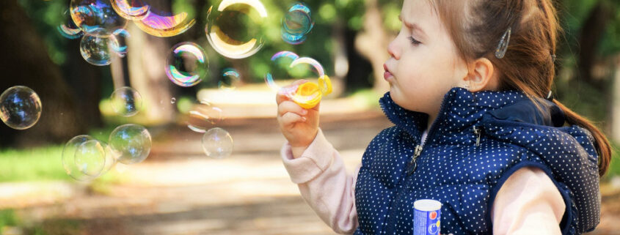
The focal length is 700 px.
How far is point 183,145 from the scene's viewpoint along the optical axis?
1100 centimetres

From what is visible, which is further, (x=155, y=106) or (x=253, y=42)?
(x=155, y=106)

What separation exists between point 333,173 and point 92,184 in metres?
5.36

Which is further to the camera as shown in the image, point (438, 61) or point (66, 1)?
point (66, 1)

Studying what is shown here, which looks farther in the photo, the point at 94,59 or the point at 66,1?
the point at 66,1

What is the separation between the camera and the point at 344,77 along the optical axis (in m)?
24.5

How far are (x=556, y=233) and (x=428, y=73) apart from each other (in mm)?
483

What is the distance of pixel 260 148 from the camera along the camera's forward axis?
10.8 metres

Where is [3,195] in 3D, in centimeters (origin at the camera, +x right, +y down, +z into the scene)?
(-281, 71, 637)

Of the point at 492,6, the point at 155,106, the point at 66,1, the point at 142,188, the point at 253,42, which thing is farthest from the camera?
the point at 155,106

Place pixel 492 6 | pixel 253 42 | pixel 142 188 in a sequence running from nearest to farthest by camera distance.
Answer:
pixel 492 6 < pixel 253 42 < pixel 142 188

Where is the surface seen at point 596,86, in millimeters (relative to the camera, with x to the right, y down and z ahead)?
(4110, -453, 9992)

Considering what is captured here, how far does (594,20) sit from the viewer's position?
9.29 meters

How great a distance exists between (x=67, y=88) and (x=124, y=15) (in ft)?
19.1

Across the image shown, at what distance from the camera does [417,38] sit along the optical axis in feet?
5.71

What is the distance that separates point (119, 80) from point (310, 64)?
15.4 meters

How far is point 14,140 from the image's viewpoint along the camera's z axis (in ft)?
27.5

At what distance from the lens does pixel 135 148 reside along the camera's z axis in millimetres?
3432

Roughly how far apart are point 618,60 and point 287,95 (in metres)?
7.25

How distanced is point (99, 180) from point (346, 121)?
8342 millimetres

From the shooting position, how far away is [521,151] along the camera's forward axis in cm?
158

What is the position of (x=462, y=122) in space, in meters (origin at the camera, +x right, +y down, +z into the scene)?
(0.37, 0.01, 1.71)

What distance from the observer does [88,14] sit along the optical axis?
10.9 ft
